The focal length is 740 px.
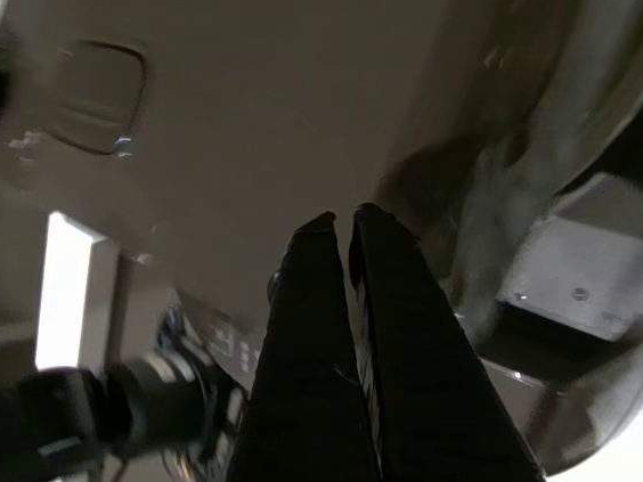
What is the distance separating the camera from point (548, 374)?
0.239 metres

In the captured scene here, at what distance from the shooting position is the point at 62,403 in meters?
0.529

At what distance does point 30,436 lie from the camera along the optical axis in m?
0.511

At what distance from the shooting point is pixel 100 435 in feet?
1.788

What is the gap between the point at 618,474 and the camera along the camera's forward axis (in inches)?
16.52

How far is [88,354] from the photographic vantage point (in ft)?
3.037

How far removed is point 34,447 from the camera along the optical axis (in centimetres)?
51.0
